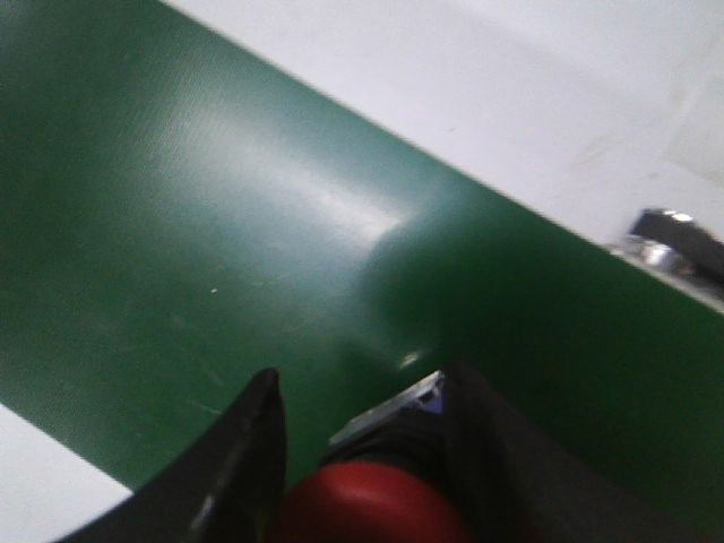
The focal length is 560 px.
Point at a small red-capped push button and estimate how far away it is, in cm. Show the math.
Position in the image: (351, 502)
Opposite edges: (282, 501), (447, 501)
Size in pixels = 447 − 282 = 165 px
Real size ≈ 2.8 cm
Distance from the camera = focal length × real size / size in pixels = 560 × 2.8 / 165 = 9.5 cm
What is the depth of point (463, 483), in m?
0.10
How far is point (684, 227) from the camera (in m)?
0.19
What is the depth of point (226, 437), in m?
0.09
